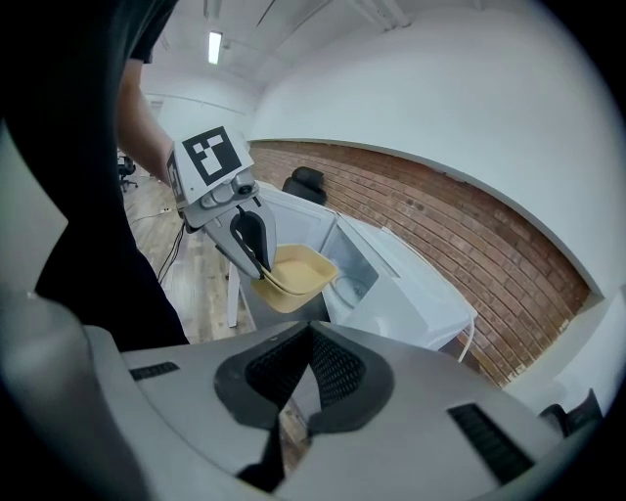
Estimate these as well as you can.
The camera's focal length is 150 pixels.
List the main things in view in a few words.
grippers, yellow container, person, brick wall, wooden floor
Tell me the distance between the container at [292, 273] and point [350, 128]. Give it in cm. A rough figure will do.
117 cm.
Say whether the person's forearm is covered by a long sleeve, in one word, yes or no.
No
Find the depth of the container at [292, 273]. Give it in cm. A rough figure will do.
29 cm.
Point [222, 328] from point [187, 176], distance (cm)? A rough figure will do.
112 cm.
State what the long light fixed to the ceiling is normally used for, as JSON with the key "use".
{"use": "lighting the room"}
